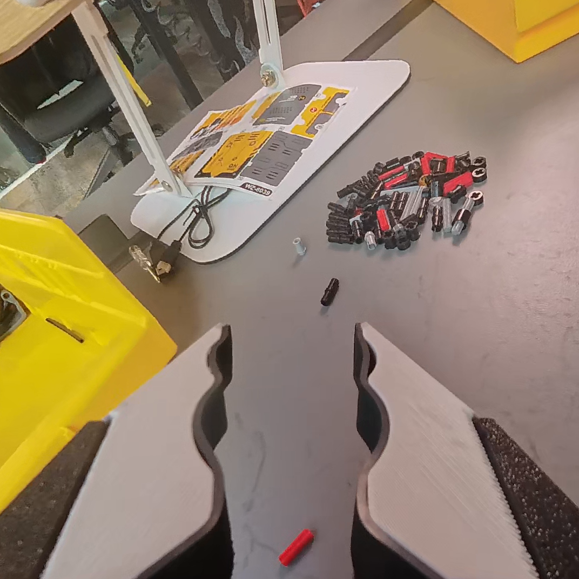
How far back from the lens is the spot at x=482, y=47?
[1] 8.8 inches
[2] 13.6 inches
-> [2] 13.6 inches
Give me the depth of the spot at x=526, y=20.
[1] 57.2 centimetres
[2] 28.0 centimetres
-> [2] 28.0 centimetres
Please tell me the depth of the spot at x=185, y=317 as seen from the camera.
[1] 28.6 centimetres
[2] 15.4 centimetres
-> [1] 28.6 centimetres
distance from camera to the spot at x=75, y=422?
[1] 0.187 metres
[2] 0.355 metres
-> [1] 0.187 metres
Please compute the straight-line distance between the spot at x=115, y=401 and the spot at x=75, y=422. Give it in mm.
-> 20 millimetres.
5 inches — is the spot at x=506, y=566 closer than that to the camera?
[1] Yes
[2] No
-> [1] Yes
